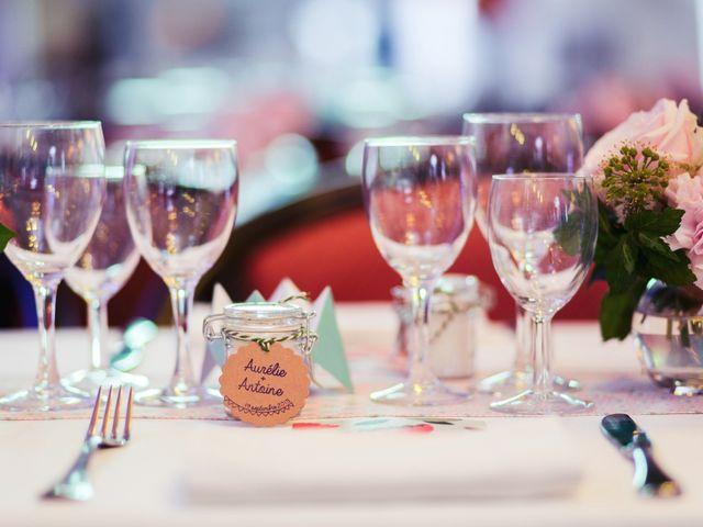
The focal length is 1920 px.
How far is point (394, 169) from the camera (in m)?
1.199
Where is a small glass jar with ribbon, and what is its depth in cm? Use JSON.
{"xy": [264, 359], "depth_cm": 112.7}
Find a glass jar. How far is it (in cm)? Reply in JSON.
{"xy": [264, 328], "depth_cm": 113.0}
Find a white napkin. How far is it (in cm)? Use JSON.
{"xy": [379, 464], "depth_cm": 96.2}
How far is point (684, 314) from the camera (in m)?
1.216
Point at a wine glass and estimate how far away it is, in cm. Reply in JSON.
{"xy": [521, 157], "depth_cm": 132.7}
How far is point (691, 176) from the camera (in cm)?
119.3
